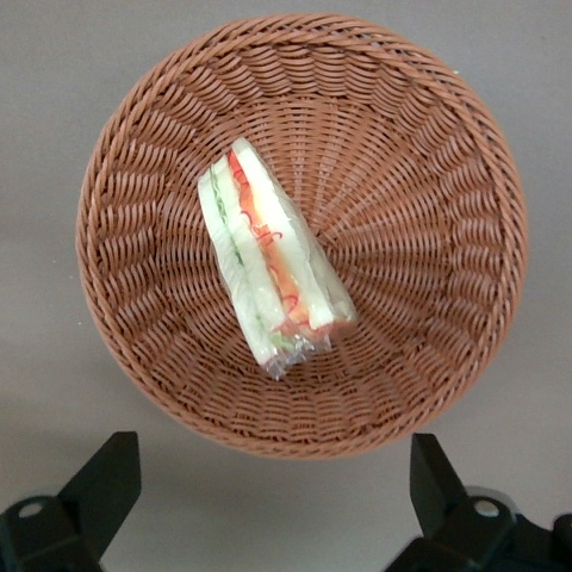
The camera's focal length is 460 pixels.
The off-center distance of the basket at pixel (143, 130) from the gripper centerline is 9 cm to the left.
Centering the claw on the sandwich at pixel (273, 265) means moving it 1 cm to the left and 5 cm up.
The along-axis distance from the fingertips to the sandwich at pixel (273, 265) works out to 10 cm.
